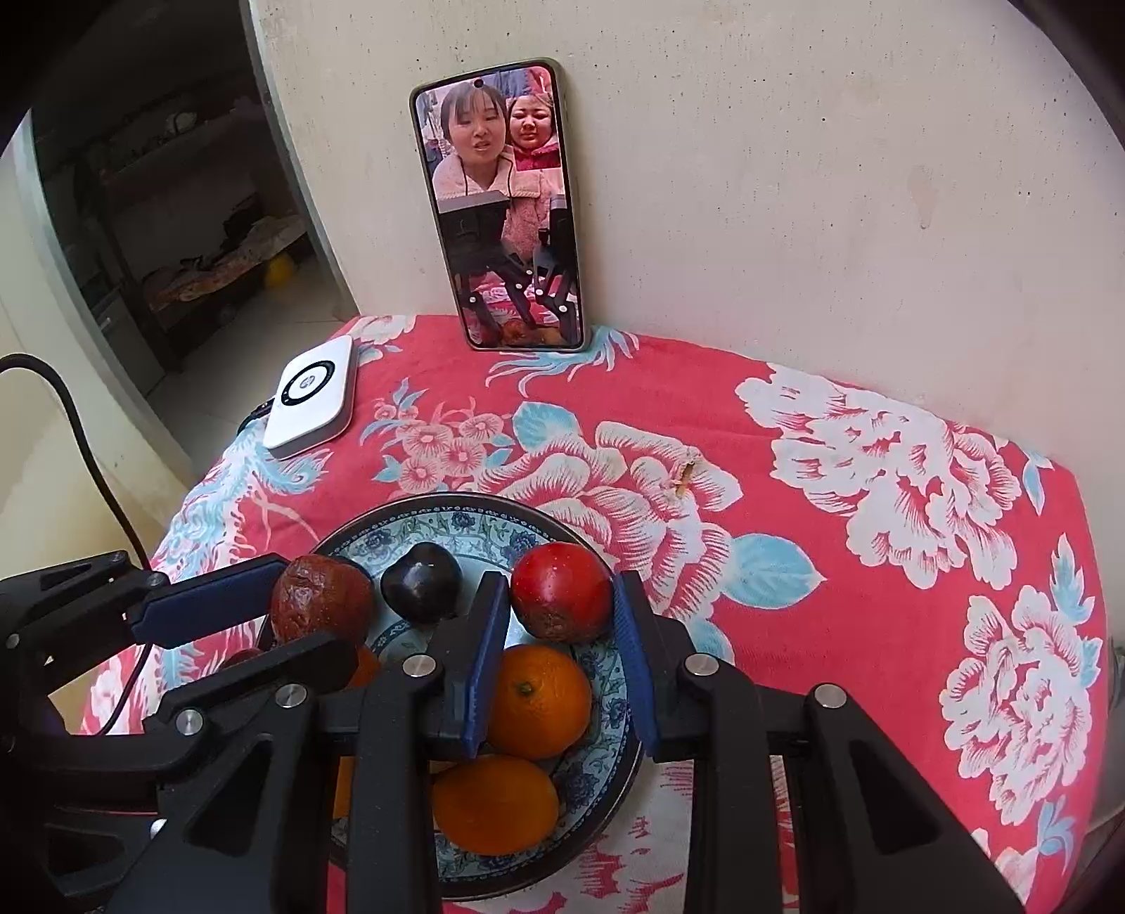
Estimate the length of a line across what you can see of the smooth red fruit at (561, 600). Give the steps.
Physical size ~ 2.9 cm
Edges: (561, 542), (561, 642)
Size in pixels = 642 - 542 = 100 px
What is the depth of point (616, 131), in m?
0.149
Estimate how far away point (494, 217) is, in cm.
18.8
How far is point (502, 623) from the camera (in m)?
0.103
